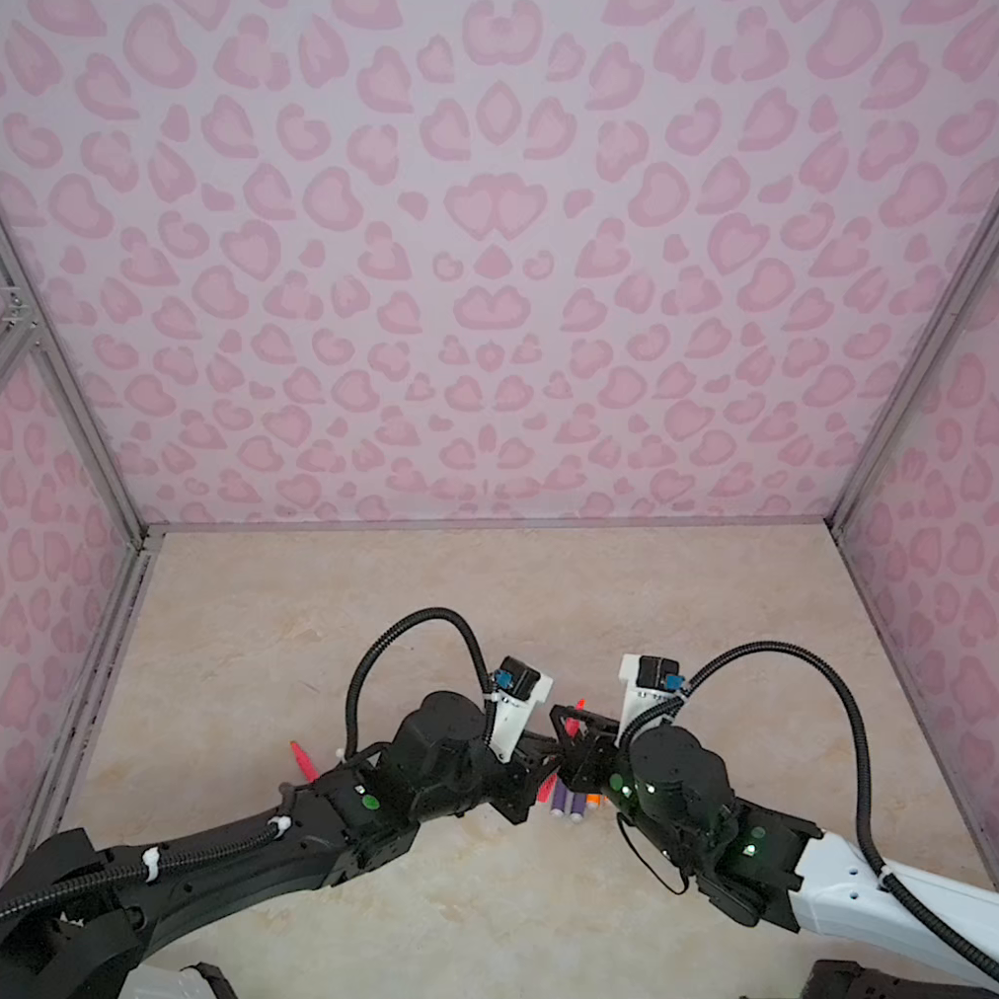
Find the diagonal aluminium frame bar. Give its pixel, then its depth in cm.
(1, 355), 87.1 cm
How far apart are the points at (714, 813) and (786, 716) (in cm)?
48.8
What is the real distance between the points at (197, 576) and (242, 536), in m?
0.099
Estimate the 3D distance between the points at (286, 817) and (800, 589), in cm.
90.4
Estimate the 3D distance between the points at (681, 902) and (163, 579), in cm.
88.3
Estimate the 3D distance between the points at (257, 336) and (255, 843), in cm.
72.7
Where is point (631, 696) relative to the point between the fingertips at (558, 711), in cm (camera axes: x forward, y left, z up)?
-8.9, -5.6, 2.9
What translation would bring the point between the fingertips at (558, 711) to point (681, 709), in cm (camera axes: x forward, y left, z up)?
-10.9, -9.7, 2.0
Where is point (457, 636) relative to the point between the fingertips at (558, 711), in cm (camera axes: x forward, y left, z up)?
-13.7, 10.9, 8.9
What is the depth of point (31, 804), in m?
0.980
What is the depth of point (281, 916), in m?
0.844
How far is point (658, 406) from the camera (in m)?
1.100
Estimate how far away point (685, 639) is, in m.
1.087
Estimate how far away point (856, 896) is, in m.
0.524
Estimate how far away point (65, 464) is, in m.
1.077
